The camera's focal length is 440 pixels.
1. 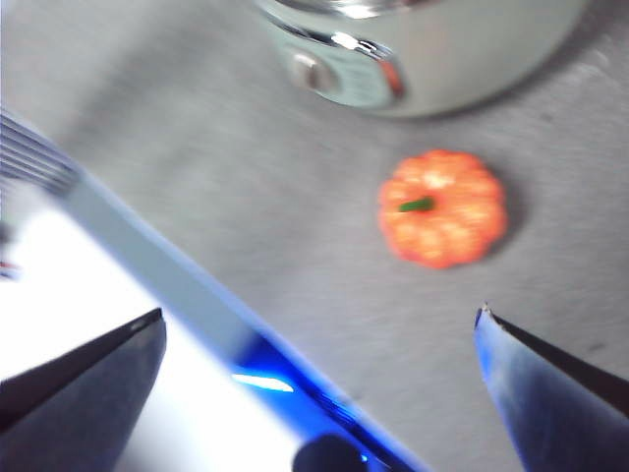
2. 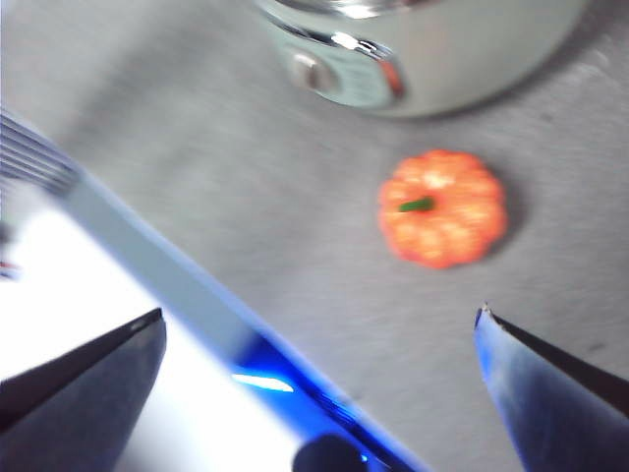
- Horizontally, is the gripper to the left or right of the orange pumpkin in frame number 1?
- left
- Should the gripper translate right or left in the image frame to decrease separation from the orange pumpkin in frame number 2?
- right
